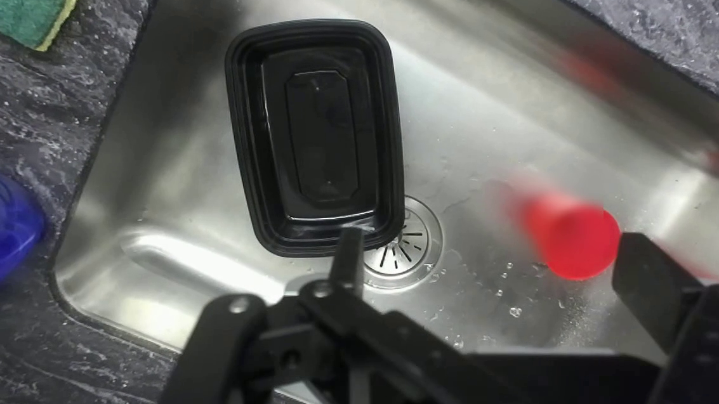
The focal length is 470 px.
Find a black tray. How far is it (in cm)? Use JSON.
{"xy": [308, 66], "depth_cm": 45.4}
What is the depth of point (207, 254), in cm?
49.2
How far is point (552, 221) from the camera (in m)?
0.45
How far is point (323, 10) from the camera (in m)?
0.44
